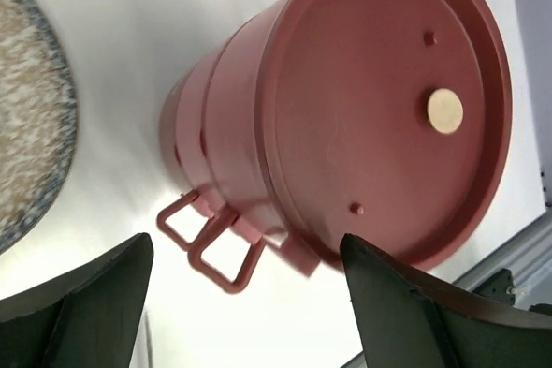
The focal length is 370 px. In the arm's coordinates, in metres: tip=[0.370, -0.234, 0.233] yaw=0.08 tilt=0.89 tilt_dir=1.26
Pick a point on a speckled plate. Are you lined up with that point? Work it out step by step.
Speckled plate: pixel (14, 93)
Where the gripper would land, going straight down: (210, 225)
Gap right in the image ≈ -0.109 m
Gap up in the image ≈ 0.089 m
Image right, in the arm's axes = (cos(yaw), sin(yaw)) = (cos(0.08), sin(0.08)) = (0.997, 0.080)
Image up, in the arm's axes = (-sin(yaw), cos(yaw)) = (-0.080, 0.997)
Move = gap right · image right + gap up · image up = -0.109 · (0.997, 0.080) + 0.089 · (-0.080, 0.997) = (-0.116, 0.080) m
Goal = tip + move = (0.370, -0.234) + (-0.116, 0.080) = (0.254, -0.154) m
Length of the move = √((-0.116)² + 0.080²) = 0.141 m
Lined up (within 0.02 m)? 0.141 ≥ 0.02, so no
